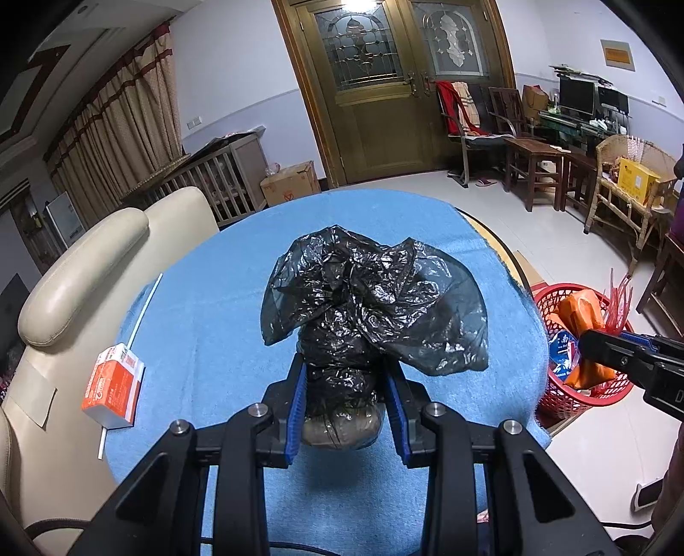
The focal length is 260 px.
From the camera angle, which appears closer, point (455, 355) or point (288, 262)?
point (455, 355)

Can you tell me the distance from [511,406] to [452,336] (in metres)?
0.197

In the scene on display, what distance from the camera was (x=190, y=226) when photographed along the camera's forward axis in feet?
2.726

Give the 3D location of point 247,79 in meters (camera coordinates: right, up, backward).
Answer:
(-0.896, 2.054, -1.764)

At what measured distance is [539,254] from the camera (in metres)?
1.170

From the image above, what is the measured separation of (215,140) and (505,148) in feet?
7.696

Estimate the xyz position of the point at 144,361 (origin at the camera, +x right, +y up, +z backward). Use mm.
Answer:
(-388, -134, -397)

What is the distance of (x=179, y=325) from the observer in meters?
0.453

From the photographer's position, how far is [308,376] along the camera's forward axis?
0.106 m

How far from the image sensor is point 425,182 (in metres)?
2.232

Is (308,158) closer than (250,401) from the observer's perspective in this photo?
No

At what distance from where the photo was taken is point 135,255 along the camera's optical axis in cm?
58.2

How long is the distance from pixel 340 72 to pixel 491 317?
2.614 m

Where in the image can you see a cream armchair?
(86, 274)

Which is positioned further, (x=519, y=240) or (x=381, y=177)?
(x=381, y=177)

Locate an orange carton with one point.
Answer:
[113,387]

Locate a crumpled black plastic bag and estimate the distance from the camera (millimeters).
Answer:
(368, 300), 108 millimeters

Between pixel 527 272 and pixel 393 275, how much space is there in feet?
2.053

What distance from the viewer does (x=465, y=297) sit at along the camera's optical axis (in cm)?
10.4

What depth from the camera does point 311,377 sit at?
10.6 centimetres
